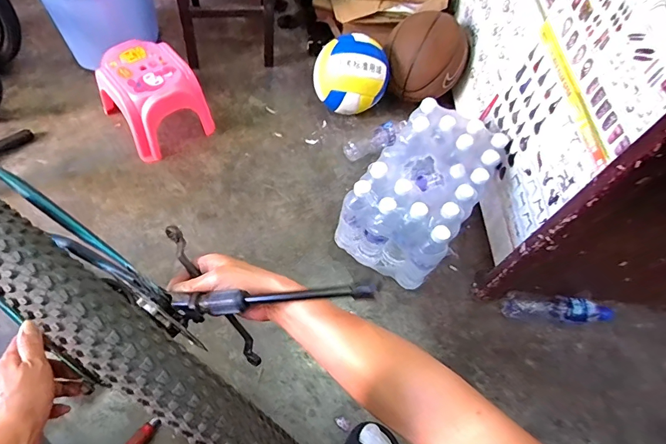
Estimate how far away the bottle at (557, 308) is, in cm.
89.9
